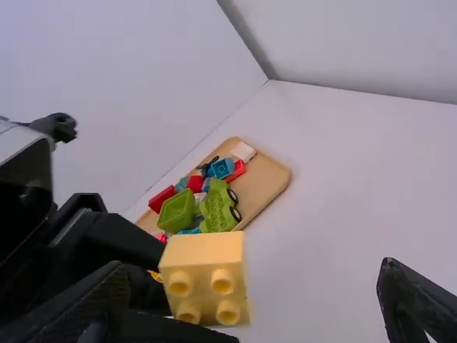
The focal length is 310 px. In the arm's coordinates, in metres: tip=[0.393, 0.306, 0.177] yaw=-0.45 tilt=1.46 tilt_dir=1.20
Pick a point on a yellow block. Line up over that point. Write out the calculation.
Yellow block: pixel (200, 266)
Spot straight below the gripper: below the picture
Gap right in the picture ≈ -0.024 m
Gap up in the picture ≈ 0.015 m
Picture right, in the arm's axes = (cos(yaw), sin(yaw)) = (cos(-0.45), sin(-0.45)) = (0.900, -0.435)
Picture up, in the arm's axes = (-sin(yaw), cos(yaw)) = (0.435, 0.900)
Move = gap right × picture right + gap up × picture up = -0.024 × (0.900, -0.435) + 0.015 × (0.435, 0.900) = (-0.015, 0.024) m
New position = tip + move = (0.393, 0.306) + (-0.015, 0.024) = (0.378, 0.330) m
Length of the move = √((-0.015)² + 0.024²) = 0.028 m
Lined up before moving (within 0.02 m)? 0.028 ≥ 0.02, so no
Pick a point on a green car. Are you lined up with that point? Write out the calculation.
Green car: pixel (221, 216)
Spot straight below the gripper: below the picture
Gap right in the picture ≈ -0.171 m
Gap up in the picture ≈ 0.284 m
Picture right, in the arm's axes = (cos(yaw), sin(yaw)) = (cos(-0.45), sin(-0.45)) = (0.900, -0.435)
Picture up, in the arm's axes = (-sin(yaw), cos(yaw)) = (0.435, 0.900)
Move = gap right × picture right + gap up × picture up = -0.171 × (0.900, -0.435) + 0.284 × (0.435, 0.900) = (-0.030, 0.330) m
New position = tip + move = (0.393, 0.306) + (-0.030, 0.330) = (0.363, 0.636) m
Length of the move = √((-0.030)² + 0.330²) = 0.331 m
Lined up (within 0.02 m)? 0.331 ≥ 0.02, so no
